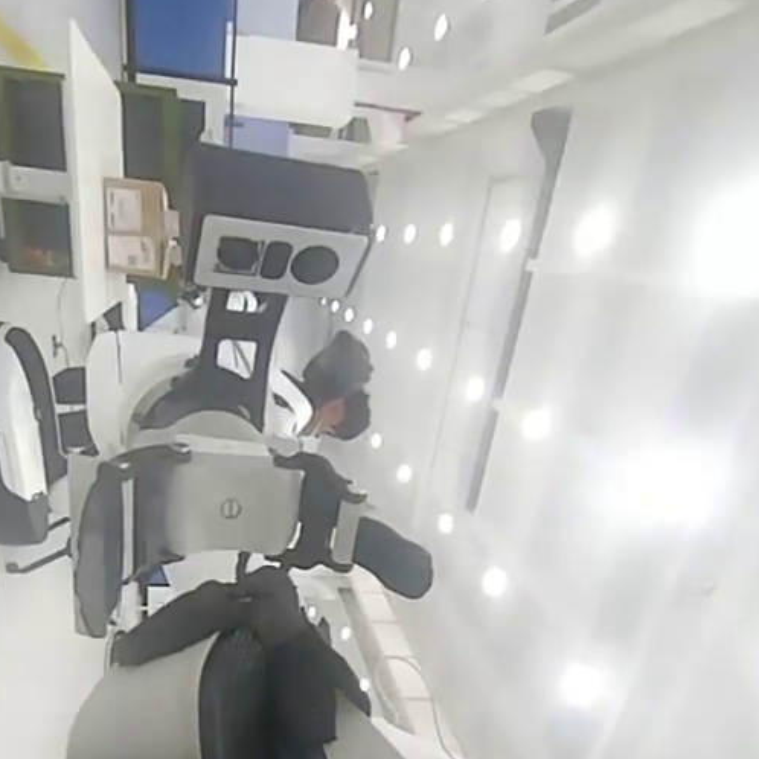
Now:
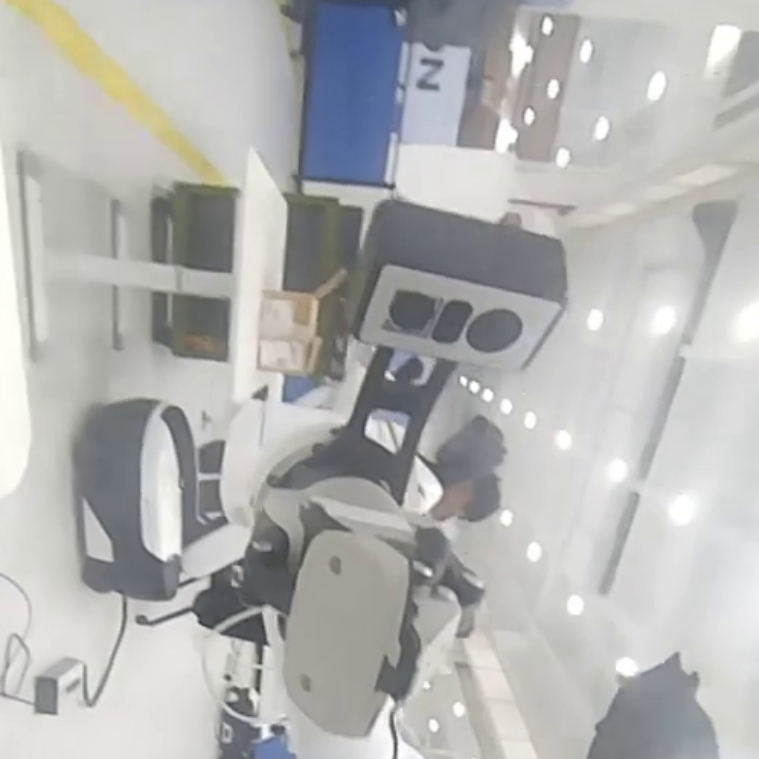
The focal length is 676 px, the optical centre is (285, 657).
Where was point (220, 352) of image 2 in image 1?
[64, 267]
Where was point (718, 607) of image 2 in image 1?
[571, 514]
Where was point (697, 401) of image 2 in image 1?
[544, 315]
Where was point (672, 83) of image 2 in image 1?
out of view
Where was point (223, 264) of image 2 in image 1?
[56, 162]
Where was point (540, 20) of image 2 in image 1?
out of view
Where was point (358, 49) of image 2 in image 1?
out of view
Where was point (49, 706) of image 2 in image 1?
out of view
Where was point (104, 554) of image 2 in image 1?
out of view
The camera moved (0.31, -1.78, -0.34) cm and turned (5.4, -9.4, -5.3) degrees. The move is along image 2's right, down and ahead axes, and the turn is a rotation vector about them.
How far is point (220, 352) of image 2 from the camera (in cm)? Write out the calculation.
Match in image 1: (64, 267)
Lens distortion: small
Without the rotation = (64, 267) rotated by (-5.4, 9.4, 5.3) degrees = (220, 347)
Disparity in y = 347 - 352 = -5 px, too small to triangulate
Depth by eye ≈ 316.2 cm
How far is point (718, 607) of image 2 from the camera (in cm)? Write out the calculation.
Match in image 1: (571, 514)
Lens distortion: small
Without the rotation = (571, 514) rotated by (-5.4, 9.4, 5.3) degrees = (718, 604)
Disparity in y = 604 - 607 = -3 px, too small to triangulate
Depth by eye ≈ 510.0 cm
